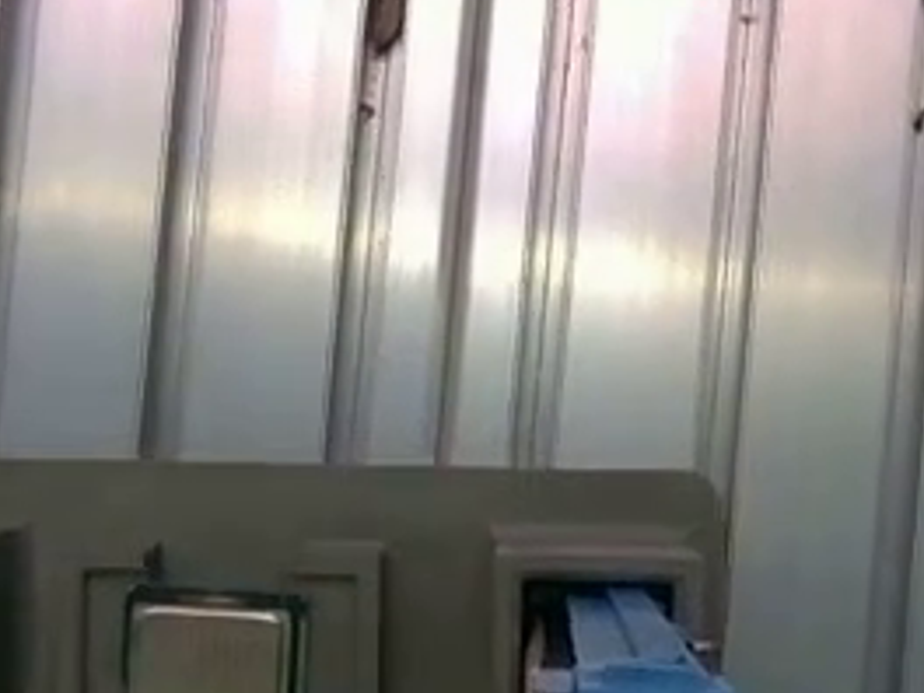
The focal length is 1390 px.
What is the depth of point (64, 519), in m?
0.29
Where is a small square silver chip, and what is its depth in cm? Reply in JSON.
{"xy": [208, 663], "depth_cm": 27.7}
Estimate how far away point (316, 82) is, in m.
0.30
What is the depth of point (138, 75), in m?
0.30
